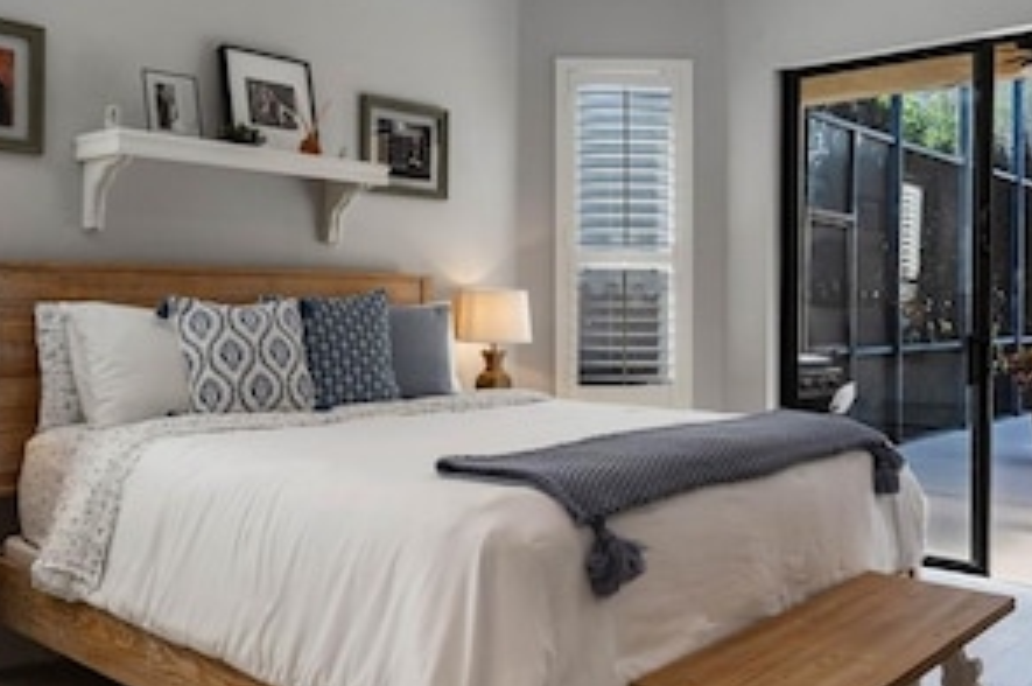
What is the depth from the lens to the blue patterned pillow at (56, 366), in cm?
321.9
